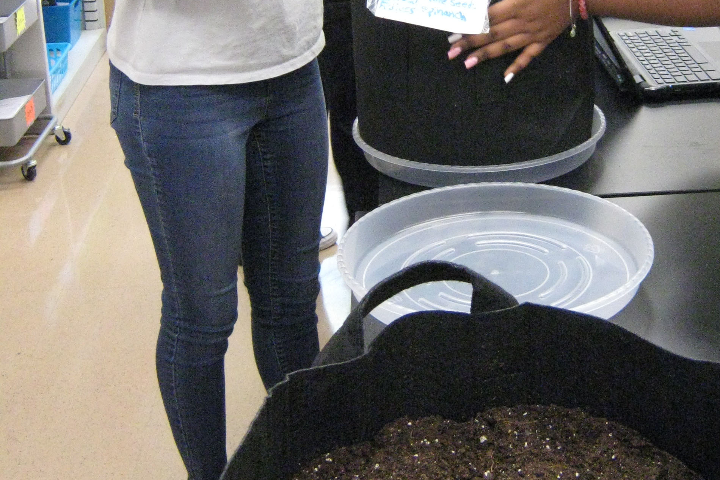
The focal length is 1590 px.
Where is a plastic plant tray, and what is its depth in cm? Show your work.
Position in the image: (501, 248)
Opposite edges: (340, 243), (652, 250)
Span in the image = √((652 - 340)² + (250 - 243)²) = 312 px
True span ≈ 37.8 cm
Depth = focal length · true span / span in the image = 1590 · 37.8 / 312 = 192.6 cm
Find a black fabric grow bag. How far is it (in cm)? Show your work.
Position in the image: (454, 93)
Opposite edges: (354, 47), (592, 98)
Span in the image = √((592 - 354)² + (98 - 47)²) = 243 px
True span ≈ 30.8 cm
Depth = focal length · true span / span in the image = 1590 · 30.8 / 243 = 201.5 cm
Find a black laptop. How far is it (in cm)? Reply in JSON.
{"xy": [669, 58], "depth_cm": 246.2}
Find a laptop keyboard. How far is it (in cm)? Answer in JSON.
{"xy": [669, 57], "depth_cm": 246.7}
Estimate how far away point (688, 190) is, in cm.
206.4
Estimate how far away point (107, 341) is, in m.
3.197
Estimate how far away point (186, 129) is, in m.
2.098
